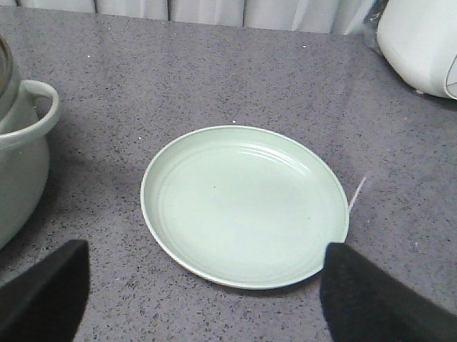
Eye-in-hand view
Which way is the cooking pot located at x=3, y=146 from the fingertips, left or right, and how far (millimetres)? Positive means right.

-141

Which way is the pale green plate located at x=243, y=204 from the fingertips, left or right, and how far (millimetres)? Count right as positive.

+37

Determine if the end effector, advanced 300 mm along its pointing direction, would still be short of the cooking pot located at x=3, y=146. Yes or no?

no

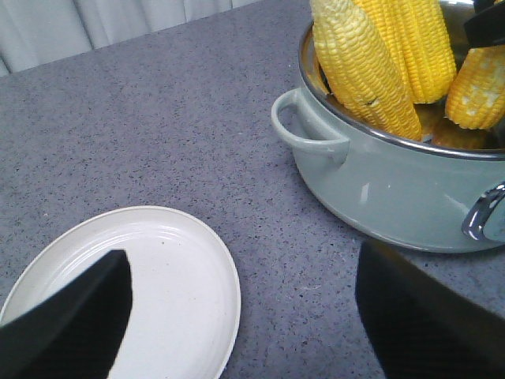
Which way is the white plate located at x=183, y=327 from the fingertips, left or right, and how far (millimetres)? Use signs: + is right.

-47

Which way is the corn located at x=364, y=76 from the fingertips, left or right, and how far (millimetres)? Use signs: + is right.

+86

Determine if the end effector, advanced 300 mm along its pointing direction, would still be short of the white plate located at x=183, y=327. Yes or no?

no

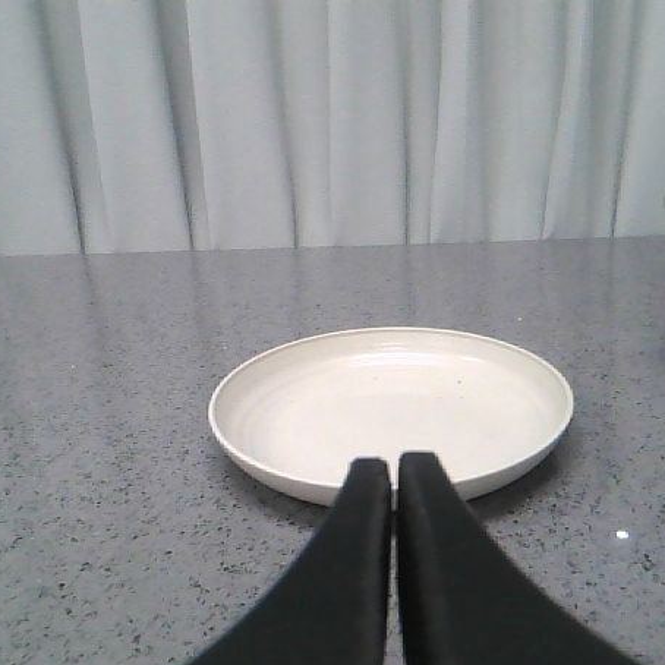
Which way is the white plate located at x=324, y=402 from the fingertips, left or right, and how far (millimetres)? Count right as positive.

-35

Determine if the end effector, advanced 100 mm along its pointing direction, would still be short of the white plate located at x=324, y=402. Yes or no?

yes

